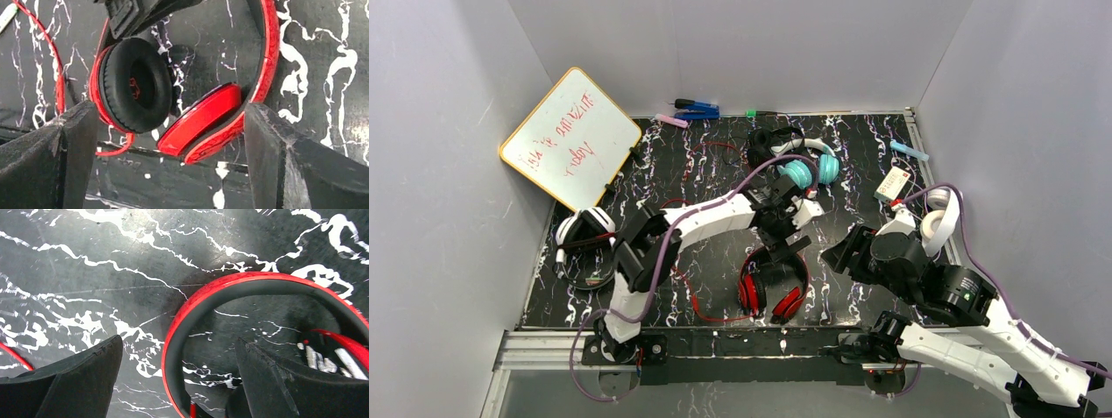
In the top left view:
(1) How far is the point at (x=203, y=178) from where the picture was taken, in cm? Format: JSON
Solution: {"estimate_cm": 40.1}
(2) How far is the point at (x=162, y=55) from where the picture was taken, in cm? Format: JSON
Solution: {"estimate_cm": 40.5}
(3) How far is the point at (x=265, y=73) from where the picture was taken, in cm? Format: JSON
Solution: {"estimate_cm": 30.5}
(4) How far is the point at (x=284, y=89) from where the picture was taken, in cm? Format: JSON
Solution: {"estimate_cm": 33.8}
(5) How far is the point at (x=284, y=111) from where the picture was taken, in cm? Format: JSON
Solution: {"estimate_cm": 34.2}
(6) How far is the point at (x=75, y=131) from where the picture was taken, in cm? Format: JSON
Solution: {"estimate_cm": 12.1}
